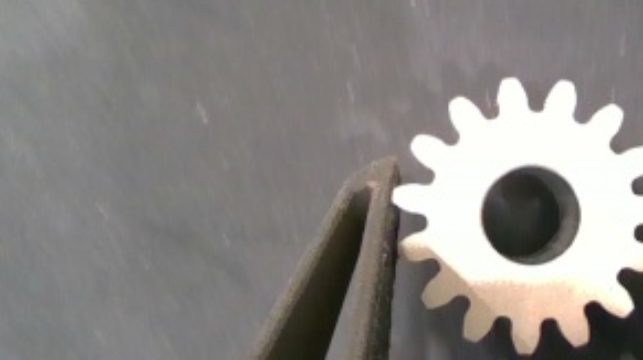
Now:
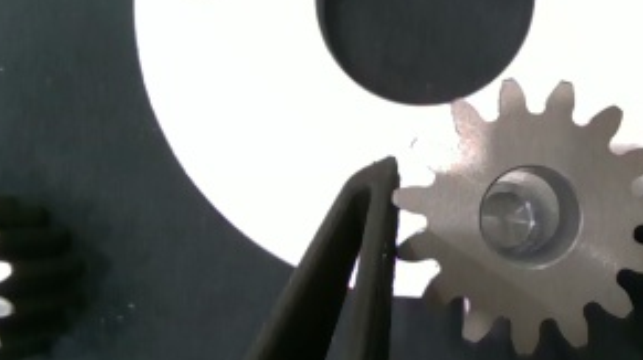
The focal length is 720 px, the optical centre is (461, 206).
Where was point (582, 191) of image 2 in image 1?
moved
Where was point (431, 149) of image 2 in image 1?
moved
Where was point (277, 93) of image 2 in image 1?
out of view
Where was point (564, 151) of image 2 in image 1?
moved
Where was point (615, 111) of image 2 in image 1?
moved
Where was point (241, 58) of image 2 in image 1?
out of view
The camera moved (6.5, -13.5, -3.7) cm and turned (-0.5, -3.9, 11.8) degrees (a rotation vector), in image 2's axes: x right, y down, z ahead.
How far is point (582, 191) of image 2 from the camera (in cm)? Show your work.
Same point in image 1: it moved, so can't triangulate
Depth ≈ 10.5 cm
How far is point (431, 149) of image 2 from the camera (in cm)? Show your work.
Same point in image 1: it moved, so can't triangulate
Depth ≈ 10.5 cm
